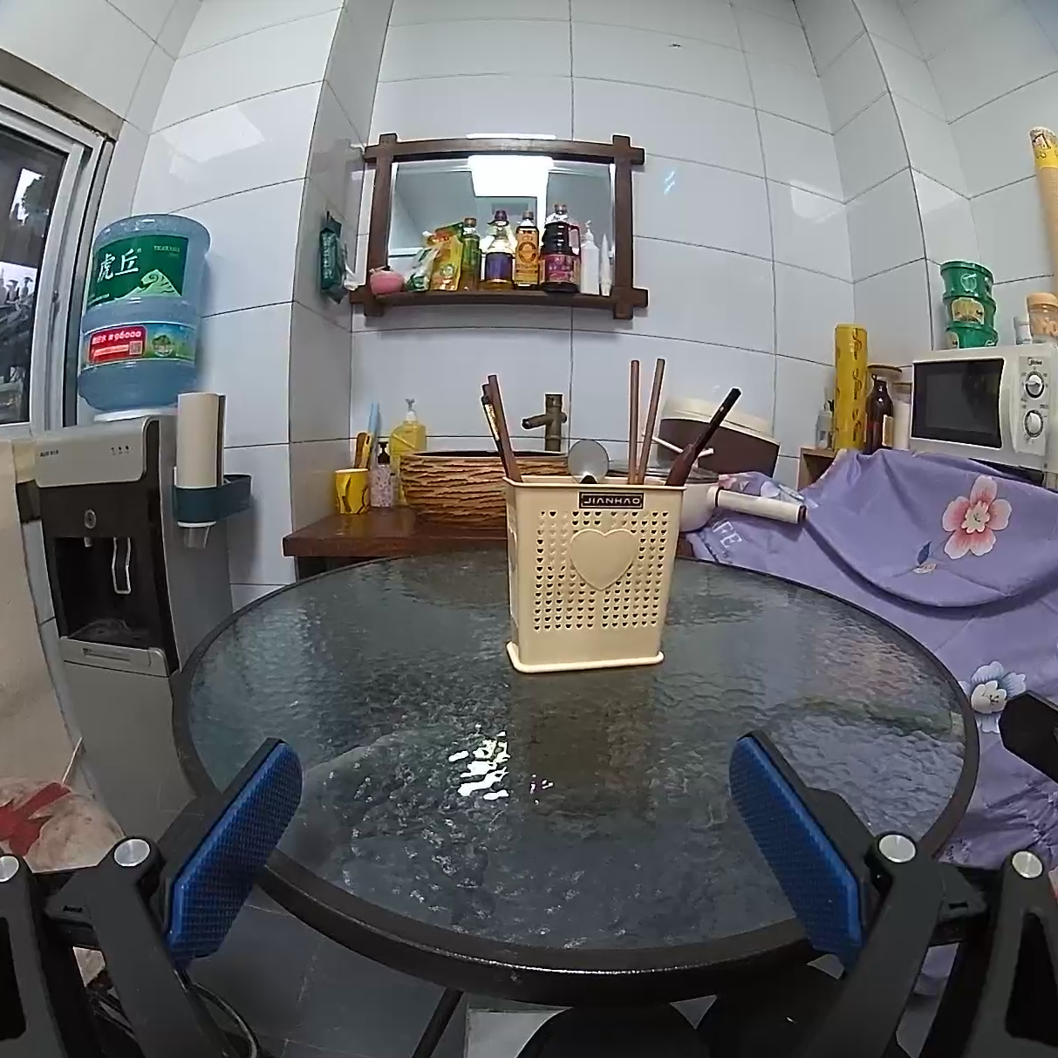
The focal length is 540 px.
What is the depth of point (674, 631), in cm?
54.0
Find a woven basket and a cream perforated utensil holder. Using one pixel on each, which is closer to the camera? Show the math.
Woven basket: at (453, 488), depth ≈ 99.8 cm
Cream perforated utensil holder: at (588, 551), depth ≈ 41.4 cm
Depths: 41.4 < 99.8
Closer: cream perforated utensil holder
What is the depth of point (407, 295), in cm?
118.7
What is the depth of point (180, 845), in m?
0.071
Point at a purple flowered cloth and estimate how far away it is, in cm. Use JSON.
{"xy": [971, 551], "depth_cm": 67.3}
